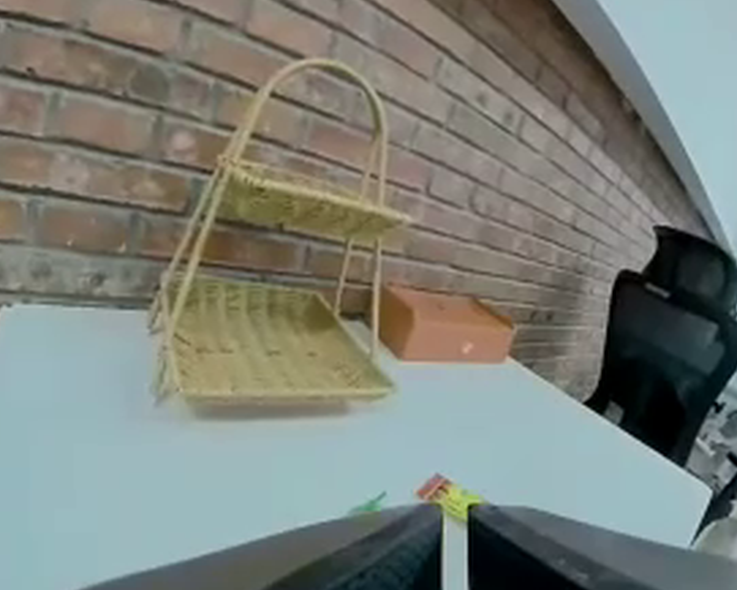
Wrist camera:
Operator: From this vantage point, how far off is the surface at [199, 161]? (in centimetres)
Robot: about 49.9 centimetres
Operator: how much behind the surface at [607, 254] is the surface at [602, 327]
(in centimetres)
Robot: about 23.1 centimetres
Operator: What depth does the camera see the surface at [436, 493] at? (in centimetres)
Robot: about 34.8 centimetres
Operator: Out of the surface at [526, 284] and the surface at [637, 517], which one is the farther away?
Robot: the surface at [526, 284]
